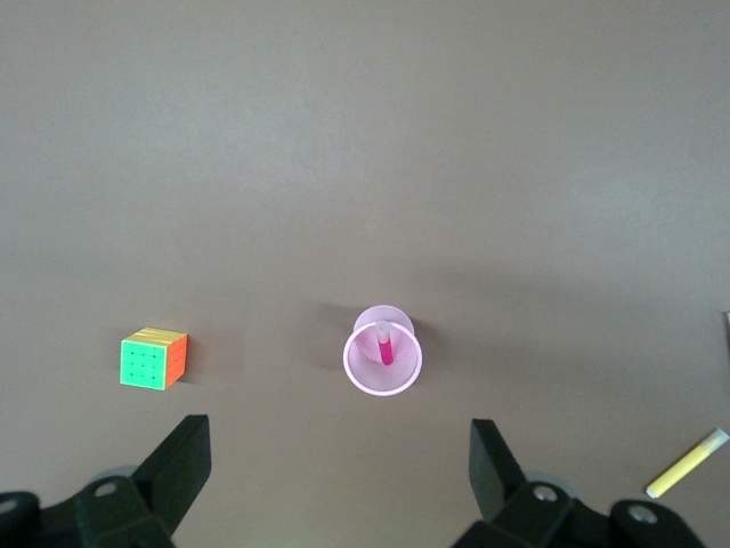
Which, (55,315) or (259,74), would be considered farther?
(55,315)

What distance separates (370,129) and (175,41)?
268 mm

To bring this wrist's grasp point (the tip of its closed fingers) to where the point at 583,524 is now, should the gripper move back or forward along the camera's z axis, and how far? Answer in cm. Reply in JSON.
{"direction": "back", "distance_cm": 6.4}

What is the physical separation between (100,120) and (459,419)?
621 millimetres

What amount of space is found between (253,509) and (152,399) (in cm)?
22.0

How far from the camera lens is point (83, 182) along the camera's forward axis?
583mm

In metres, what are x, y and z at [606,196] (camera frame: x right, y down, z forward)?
(0.301, -0.103, 0.555)

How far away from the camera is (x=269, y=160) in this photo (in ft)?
1.862

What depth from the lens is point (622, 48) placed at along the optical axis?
0.526 metres

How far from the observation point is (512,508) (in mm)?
101

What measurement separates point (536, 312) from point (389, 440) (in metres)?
0.268

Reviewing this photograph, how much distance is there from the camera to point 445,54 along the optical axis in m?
0.537

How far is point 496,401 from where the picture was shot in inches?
23.79

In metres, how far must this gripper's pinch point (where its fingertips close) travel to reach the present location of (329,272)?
0.431

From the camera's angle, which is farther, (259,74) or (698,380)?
(698,380)

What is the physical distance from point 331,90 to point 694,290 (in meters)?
0.532

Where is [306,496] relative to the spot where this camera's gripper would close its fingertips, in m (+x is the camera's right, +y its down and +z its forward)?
(-0.080, 0.254, 0.476)

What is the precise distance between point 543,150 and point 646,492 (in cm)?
49.6

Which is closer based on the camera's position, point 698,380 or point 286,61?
point 286,61

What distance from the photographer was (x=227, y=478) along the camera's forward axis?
25.29 inches

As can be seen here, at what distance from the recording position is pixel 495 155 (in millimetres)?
554

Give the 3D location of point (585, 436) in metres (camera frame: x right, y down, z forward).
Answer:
(0.301, 0.218, 0.607)

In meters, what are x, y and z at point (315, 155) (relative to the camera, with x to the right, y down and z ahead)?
(-0.067, -0.157, 0.564)

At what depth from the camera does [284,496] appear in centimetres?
64.2

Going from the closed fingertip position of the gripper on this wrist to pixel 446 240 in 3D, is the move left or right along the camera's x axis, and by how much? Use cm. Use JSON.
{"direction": "right", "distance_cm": 11.2}
